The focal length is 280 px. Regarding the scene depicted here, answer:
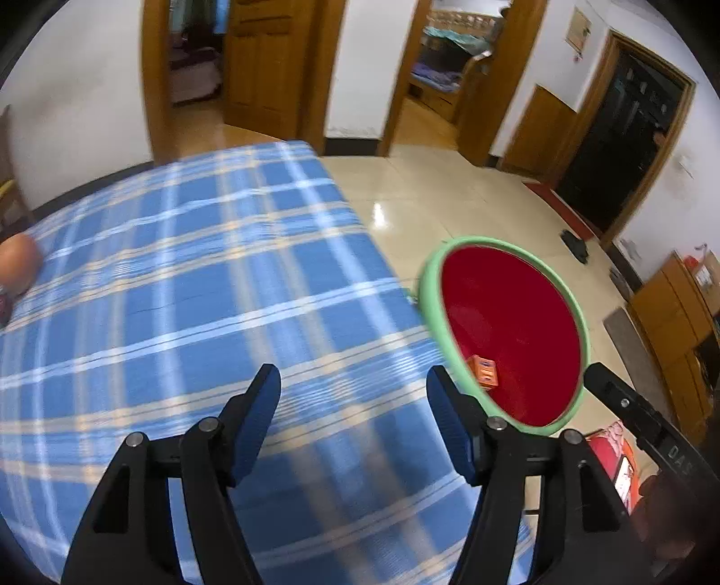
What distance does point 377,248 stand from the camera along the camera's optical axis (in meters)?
0.244

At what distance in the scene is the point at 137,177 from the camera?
10.35 inches

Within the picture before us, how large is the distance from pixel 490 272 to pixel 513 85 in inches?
78.54

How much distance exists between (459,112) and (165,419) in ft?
11.769

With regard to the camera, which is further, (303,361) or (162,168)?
(162,168)

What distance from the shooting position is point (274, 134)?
1.575 meters

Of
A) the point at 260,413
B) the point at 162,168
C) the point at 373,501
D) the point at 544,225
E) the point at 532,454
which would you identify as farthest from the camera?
the point at 544,225

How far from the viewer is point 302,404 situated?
0.155 metres

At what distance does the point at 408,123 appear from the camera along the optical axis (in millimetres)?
2232

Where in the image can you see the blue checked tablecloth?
(180, 288)

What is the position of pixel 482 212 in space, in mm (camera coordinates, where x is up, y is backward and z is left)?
(501, -1446, -731)

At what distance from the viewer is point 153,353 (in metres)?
0.151

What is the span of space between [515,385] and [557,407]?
5.41 inches

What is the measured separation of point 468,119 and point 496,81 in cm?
47.3

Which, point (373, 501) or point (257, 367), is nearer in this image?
point (373, 501)

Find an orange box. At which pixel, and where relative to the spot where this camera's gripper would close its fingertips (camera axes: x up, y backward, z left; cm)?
(483, 371), offset (-8.6, -27.7, -20.8)

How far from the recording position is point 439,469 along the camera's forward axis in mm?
142

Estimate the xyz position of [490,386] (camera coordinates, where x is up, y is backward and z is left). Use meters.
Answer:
(-0.144, -0.399, -0.218)

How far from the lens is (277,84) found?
1.287 m
